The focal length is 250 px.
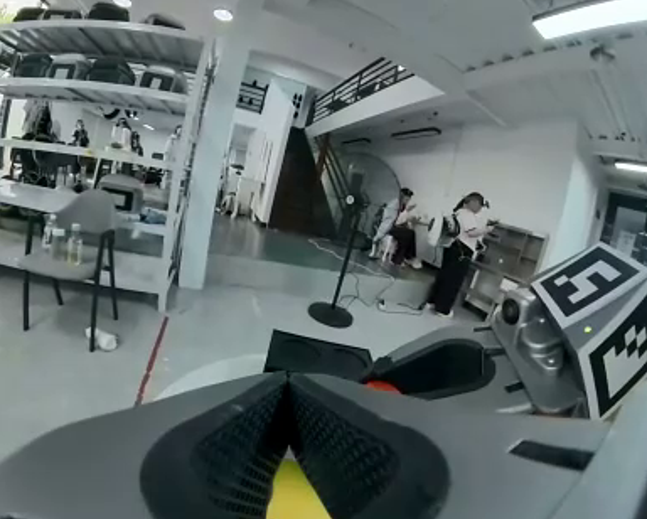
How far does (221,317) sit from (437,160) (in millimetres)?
4626

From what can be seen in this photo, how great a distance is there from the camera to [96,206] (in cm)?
115.1

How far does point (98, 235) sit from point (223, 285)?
1322 millimetres

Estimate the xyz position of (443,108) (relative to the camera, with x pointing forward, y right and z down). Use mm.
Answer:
(3670, 2062, -2465)

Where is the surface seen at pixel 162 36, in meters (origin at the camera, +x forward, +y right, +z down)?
(1.108, -1.024, -1.469)

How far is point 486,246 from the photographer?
3560mm

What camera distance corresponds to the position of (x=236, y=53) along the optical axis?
1644mm

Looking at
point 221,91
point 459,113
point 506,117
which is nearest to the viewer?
point 221,91

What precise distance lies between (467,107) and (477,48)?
1.47 m

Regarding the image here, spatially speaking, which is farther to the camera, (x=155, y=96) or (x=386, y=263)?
(x=386, y=263)

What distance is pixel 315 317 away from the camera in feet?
7.61

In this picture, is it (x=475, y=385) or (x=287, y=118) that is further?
(x=287, y=118)

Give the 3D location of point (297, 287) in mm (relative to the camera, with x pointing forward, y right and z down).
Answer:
(2701, -276, 300)

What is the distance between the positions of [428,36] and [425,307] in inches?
128.71

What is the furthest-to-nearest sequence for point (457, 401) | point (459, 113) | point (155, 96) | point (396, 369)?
point (459, 113) → point (155, 96) → point (396, 369) → point (457, 401)

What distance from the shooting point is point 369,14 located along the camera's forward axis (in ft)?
6.28

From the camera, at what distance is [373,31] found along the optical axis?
200.1 cm

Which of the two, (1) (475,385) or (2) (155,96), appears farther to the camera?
(2) (155,96)

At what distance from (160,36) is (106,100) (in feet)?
2.43

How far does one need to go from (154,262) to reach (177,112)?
51.17 inches

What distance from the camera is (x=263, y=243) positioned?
3182mm

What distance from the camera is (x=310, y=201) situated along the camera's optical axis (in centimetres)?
510.5

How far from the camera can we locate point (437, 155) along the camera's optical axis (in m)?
4.52
